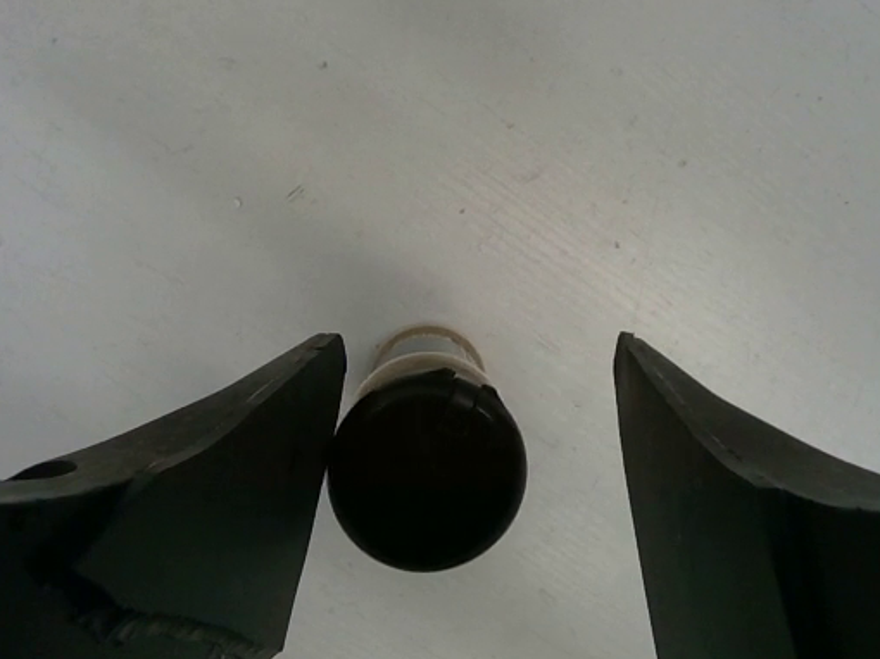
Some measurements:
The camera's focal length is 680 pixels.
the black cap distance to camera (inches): 5
